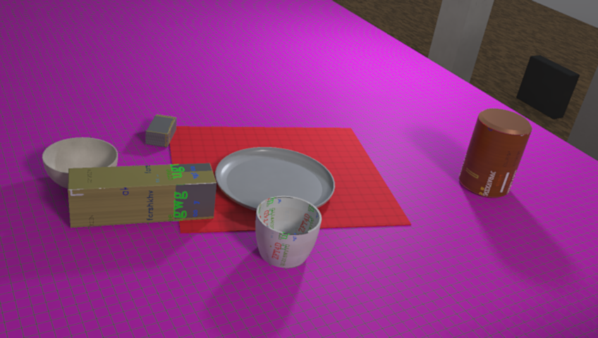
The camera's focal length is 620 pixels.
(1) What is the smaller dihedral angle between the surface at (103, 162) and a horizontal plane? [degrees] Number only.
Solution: 53
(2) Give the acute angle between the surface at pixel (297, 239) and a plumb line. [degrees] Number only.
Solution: 1
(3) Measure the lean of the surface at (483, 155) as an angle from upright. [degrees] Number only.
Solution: 0
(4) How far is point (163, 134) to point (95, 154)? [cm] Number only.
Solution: 10.3
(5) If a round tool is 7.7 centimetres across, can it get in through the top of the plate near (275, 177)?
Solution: yep
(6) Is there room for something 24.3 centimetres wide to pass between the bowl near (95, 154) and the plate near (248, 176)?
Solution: nope
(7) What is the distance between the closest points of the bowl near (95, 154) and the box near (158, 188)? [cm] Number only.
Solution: 0.6
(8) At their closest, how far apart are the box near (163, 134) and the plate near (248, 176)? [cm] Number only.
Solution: 8.9
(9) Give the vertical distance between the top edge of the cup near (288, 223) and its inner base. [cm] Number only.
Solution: 5.1
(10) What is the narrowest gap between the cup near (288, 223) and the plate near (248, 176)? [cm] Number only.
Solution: 2.5
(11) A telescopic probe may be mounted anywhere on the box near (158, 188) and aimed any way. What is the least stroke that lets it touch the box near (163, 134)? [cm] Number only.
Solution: 12.9
